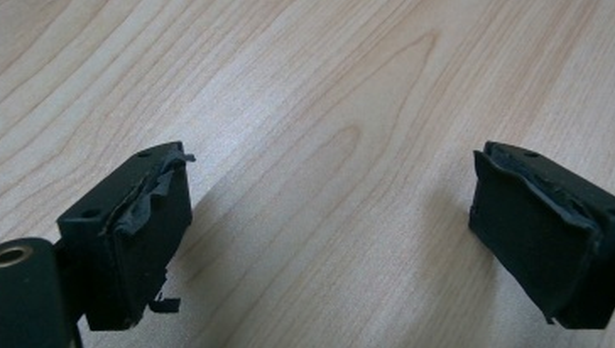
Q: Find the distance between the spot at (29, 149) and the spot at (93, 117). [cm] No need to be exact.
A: 2 cm.
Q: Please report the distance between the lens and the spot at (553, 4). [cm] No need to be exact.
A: 14 cm.
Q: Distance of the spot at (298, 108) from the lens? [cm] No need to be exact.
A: 12 cm.
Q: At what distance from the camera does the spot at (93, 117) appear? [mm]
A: 114 mm.
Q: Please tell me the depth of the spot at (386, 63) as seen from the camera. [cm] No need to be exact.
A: 12 cm.
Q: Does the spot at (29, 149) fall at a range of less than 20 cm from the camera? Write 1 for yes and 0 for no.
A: 1
